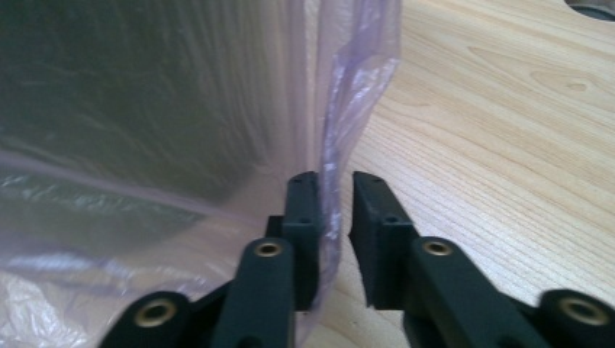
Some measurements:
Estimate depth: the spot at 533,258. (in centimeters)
12.6 centimeters
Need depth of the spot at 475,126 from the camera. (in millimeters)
165 millimeters
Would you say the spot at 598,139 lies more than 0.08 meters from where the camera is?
yes
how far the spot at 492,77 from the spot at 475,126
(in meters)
0.042 meters
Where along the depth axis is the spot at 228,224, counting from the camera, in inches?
5.1 inches
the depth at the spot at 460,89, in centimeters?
18.1 centimeters
